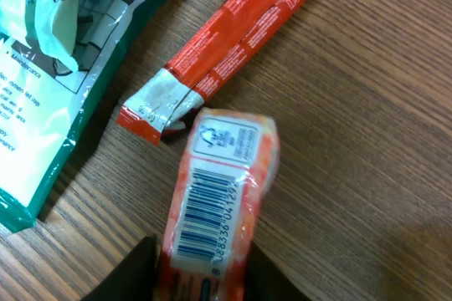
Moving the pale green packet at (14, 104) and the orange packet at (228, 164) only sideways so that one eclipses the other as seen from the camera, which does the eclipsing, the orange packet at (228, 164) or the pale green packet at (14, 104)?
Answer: The orange packet.
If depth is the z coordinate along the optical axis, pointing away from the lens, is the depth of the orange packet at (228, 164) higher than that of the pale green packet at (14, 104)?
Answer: No.
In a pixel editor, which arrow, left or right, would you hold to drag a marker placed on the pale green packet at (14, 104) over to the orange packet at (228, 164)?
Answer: Right.
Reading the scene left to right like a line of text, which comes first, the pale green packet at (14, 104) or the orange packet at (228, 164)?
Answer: The pale green packet.
